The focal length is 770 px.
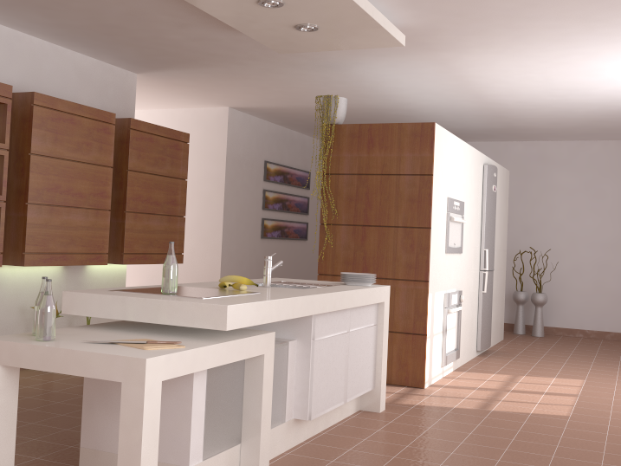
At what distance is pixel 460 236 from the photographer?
6.72m

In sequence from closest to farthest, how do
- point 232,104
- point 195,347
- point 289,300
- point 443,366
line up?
point 195,347, point 289,300, point 443,366, point 232,104

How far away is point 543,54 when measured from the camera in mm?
5585

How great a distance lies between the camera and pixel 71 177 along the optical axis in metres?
5.60

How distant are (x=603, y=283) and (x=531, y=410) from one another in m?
5.08

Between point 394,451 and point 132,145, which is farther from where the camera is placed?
point 132,145

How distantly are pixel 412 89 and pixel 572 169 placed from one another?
12.3ft

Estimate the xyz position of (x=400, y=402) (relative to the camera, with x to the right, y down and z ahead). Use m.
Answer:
(0.61, 1.15, 5.24)

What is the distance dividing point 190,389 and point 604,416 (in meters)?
3.23

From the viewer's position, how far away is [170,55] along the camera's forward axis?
20.0 ft

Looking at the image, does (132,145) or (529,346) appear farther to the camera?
(529,346)

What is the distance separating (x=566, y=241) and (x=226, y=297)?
746 cm

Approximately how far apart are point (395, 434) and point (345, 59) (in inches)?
118

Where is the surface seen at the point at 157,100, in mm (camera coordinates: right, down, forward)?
(-1649, -1430, 8198)

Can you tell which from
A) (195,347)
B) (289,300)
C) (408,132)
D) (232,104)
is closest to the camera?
(195,347)

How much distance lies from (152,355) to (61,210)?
3176mm

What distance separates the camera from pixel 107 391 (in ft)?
10.6

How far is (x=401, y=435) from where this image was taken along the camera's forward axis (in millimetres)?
4346

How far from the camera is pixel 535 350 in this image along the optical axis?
8.31 meters

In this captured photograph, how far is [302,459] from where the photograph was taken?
12.4 feet

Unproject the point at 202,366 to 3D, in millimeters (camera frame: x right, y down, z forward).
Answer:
(-411, 507, 2922)

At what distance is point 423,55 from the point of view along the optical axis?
5.78 m

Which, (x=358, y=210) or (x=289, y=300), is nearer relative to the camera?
(x=289, y=300)
